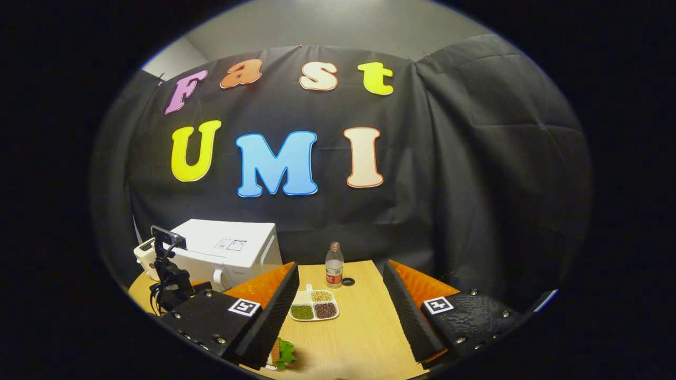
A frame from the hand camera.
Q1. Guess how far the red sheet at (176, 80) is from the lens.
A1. Not in frame

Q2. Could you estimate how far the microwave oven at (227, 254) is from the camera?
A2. 33.8 cm

